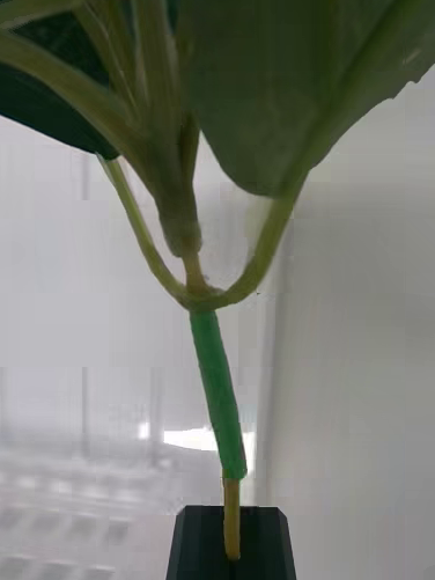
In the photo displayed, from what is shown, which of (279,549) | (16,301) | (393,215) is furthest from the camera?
(16,301)

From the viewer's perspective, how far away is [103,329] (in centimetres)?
30.3

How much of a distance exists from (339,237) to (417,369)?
9.9 centimetres

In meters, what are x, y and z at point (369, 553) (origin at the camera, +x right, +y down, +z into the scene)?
(0.107, 0.186, 0.312)

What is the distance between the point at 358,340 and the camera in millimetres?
287

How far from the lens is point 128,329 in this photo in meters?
0.300

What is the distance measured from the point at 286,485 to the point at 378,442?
0.070 metres

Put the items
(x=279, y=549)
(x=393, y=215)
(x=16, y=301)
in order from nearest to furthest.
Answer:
(x=279, y=549) → (x=393, y=215) → (x=16, y=301)

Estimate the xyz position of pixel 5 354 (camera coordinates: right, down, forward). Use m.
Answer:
(-0.146, 0.045, 0.316)

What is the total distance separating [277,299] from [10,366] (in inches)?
7.42

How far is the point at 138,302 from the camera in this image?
0.296 meters

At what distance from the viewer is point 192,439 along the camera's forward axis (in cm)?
30.8

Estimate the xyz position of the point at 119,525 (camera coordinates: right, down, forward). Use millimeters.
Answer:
(-67, 161, 311)

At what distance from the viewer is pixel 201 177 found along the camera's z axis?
278 mm

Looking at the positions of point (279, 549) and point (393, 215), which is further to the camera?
point (393, 215)

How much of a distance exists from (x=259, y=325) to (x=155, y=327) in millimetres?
68

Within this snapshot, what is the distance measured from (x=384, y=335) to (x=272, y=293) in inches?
2.99

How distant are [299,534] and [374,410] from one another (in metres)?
0.107

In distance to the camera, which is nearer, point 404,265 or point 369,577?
point 404,265

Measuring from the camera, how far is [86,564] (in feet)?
0.915

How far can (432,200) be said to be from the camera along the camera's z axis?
26.5 cm

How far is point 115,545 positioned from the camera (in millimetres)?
294
